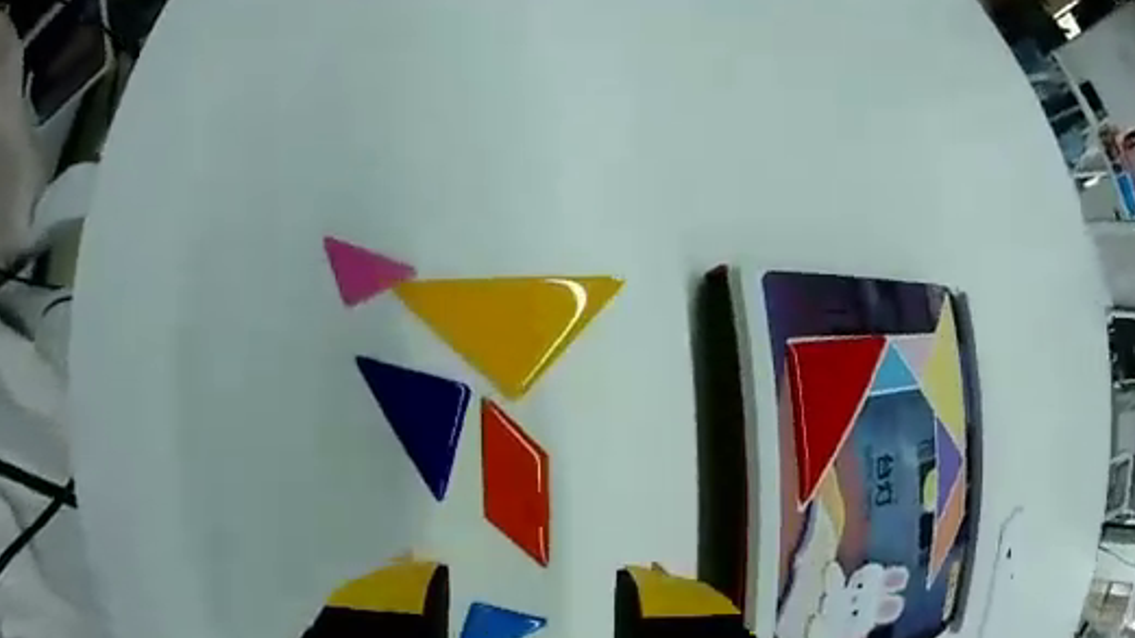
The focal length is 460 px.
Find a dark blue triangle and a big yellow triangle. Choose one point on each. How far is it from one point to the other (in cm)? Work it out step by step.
Dark blue triangle: pixel (423, 406), depth ~ 15.3 cm
Big yellow triangle: pixel (510, 325), depth ~ 15.9 cm
Offset across the image ~ 4.0 cm
Depth offset = 15.9 - 15.3 = 0.6 cm
Straight-line distance = sqrt(offset across the image**2 + depth offset**2) = sqrt(4.0**2 + 0.6**2) = 4.0 cm
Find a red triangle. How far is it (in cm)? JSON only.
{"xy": [831, 369], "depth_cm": 14.9}
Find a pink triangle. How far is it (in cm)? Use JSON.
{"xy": [364, 275], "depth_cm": 15.6}
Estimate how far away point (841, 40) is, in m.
0.202
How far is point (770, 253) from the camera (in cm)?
17.2
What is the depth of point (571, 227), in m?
0.165
